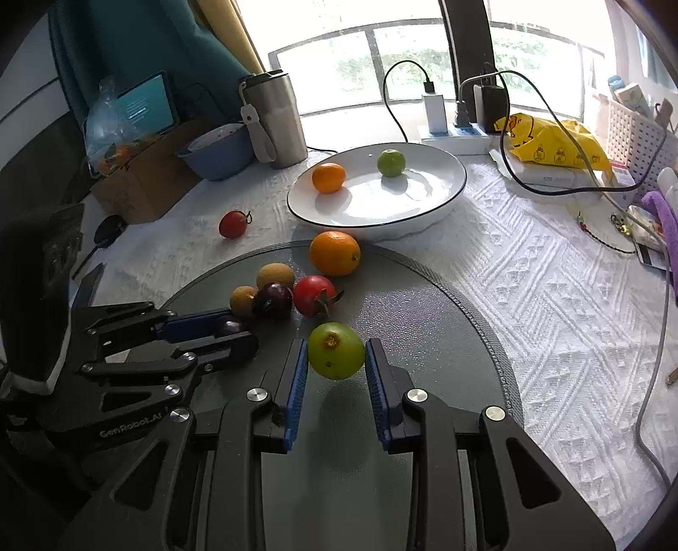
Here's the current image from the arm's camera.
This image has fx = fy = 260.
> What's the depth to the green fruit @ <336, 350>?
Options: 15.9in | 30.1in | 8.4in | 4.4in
4.4in
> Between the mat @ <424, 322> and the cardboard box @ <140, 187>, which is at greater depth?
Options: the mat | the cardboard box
the cardboard box
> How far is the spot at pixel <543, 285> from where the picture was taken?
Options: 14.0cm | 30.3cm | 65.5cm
14.0cm
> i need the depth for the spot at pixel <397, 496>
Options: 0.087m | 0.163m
0.087m
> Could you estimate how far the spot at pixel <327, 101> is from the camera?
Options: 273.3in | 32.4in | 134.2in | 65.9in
65.9in
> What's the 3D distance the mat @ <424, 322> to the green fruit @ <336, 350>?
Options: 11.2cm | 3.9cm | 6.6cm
6.6cm
